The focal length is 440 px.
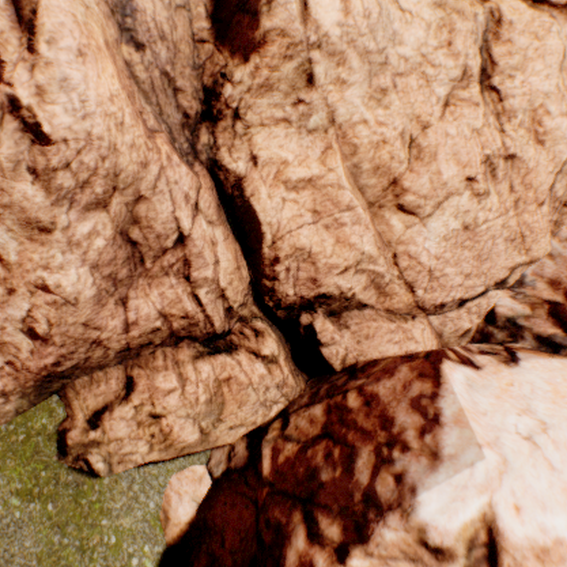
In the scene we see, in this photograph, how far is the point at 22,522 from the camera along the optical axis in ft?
16.6

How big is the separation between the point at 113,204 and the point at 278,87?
239 cm

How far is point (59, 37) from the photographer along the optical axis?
3743mm

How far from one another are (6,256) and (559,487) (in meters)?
5.76

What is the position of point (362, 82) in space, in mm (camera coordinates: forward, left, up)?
(5430, -918, 2438)

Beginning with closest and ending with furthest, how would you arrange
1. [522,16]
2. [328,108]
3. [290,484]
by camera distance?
[290,484] → [328,108] → [522,16]

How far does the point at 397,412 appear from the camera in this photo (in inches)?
182

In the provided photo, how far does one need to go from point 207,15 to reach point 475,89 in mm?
3482

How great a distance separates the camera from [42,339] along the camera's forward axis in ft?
16.0

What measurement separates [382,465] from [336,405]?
1077 mm

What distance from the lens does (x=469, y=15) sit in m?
5.67

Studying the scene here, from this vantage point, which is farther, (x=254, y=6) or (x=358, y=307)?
(x=358, y=307)

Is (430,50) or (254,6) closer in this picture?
(254,6)

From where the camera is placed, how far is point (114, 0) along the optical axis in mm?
4534

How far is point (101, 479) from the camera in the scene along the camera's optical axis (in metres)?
5.31

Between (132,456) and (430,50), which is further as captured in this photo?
(430,50)

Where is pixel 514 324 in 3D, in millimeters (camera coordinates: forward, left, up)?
(6198, -3063, -556)

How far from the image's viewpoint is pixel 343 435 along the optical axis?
4.77m

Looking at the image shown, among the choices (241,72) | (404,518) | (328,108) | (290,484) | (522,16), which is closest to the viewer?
(404,518)

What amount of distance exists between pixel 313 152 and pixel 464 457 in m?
3.75

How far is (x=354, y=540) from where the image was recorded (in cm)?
382

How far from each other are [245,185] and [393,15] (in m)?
2.67

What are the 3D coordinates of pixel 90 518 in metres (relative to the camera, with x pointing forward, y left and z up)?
(5.13, 2.41, -2.91)
